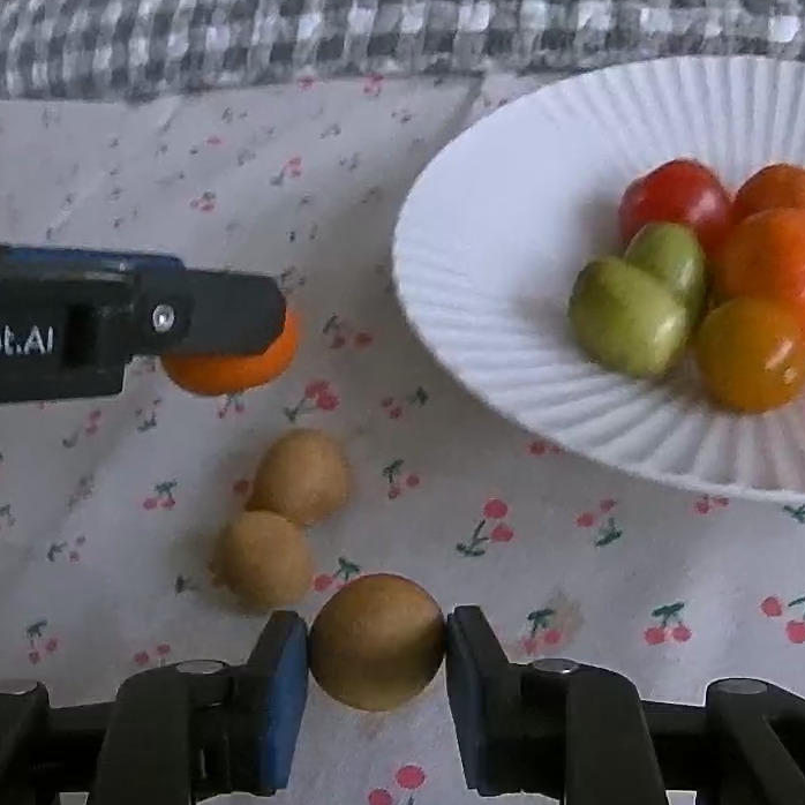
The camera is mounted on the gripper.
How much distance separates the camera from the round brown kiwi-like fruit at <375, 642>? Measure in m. 0.130 meters
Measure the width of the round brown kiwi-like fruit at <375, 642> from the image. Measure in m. 0.022 meters
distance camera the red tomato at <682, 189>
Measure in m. 0.243 meters
